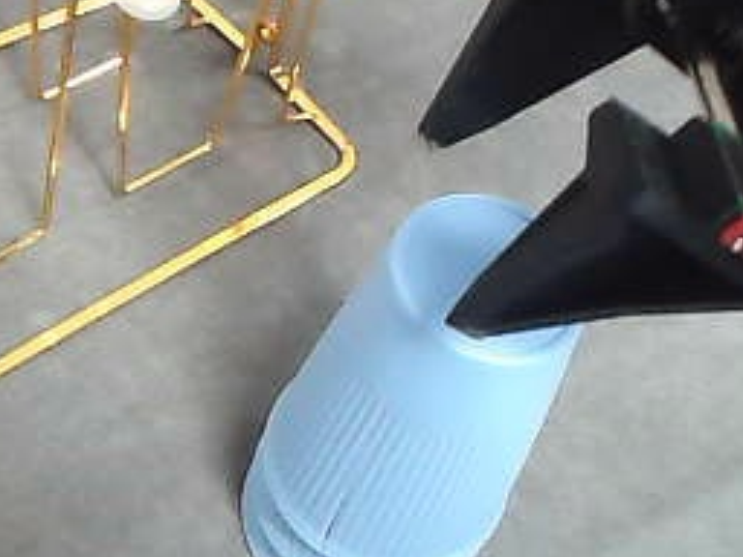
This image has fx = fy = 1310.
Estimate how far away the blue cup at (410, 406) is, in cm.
38.5
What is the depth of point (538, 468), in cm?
50.4
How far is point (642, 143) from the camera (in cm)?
29.3
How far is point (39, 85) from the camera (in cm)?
53.3
